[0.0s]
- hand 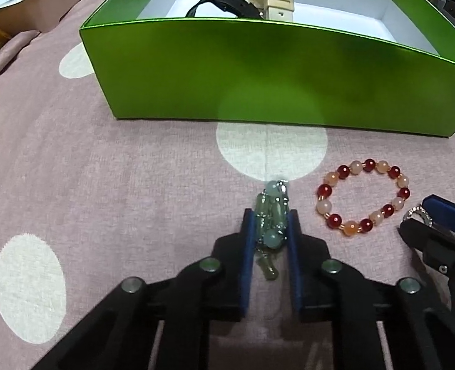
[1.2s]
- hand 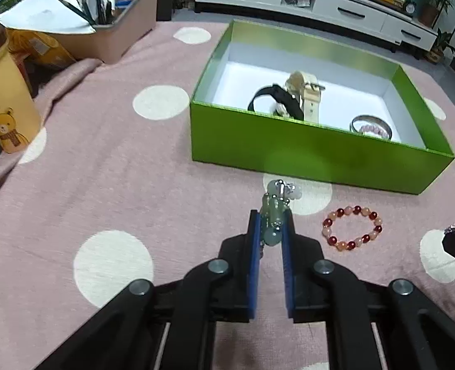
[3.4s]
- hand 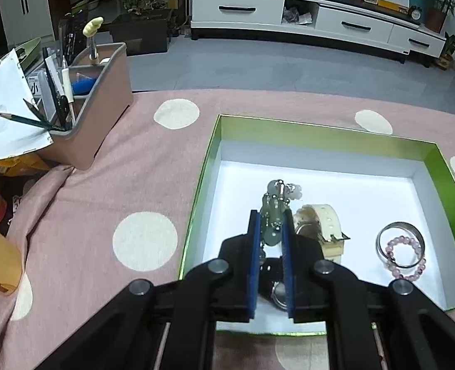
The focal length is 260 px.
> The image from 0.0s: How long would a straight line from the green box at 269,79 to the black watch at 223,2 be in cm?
5.6 centimetres.
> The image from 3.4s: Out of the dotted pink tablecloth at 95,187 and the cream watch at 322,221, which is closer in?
The cream watch.
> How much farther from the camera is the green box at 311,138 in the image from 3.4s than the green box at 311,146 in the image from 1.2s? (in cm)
5.4 centimetres.
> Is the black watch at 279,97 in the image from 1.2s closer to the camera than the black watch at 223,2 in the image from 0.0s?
No.
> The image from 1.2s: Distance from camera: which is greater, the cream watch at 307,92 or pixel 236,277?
The cream watch at 307,92.
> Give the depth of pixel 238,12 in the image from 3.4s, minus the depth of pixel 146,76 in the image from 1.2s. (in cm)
103.3 centimetres.
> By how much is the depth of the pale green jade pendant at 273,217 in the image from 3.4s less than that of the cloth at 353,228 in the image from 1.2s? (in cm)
10.2 centimetres.
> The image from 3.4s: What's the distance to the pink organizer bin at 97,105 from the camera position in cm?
30.0 centimetres.
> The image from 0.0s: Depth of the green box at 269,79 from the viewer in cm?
12.7 centimetres.
